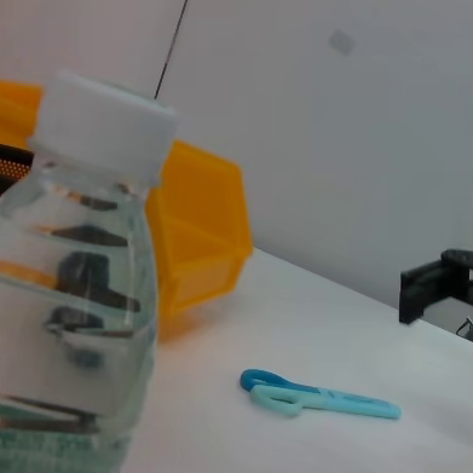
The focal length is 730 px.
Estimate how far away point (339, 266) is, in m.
0.878
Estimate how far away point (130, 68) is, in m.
0.828
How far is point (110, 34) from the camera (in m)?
0.768
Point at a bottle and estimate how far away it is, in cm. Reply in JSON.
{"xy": [46, 341], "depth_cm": 16.5}
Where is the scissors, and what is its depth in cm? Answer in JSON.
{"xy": [317, 394], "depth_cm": 49.2}
